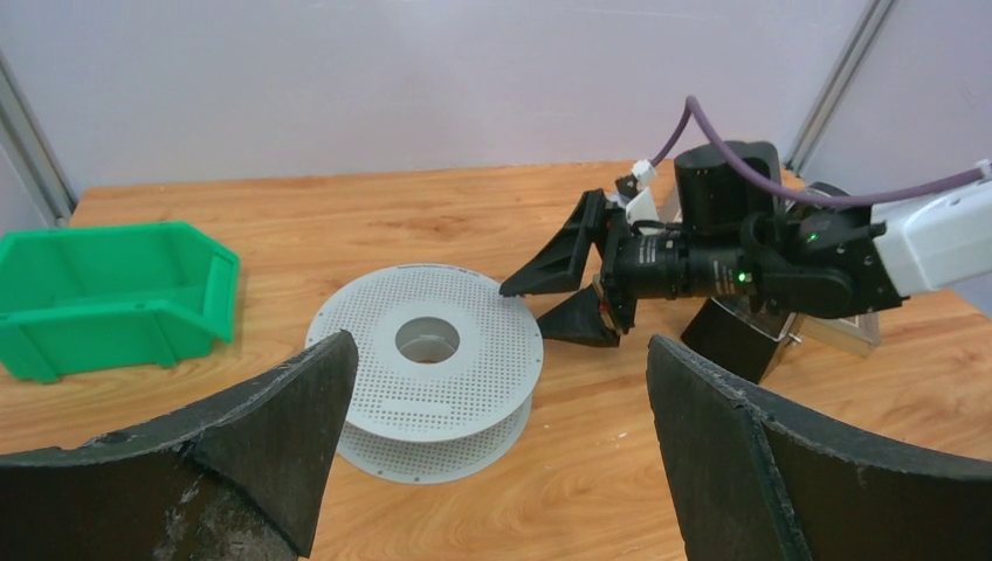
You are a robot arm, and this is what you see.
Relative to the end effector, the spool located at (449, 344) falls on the left.
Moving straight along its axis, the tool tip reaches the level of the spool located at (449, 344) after 0.171 metres.
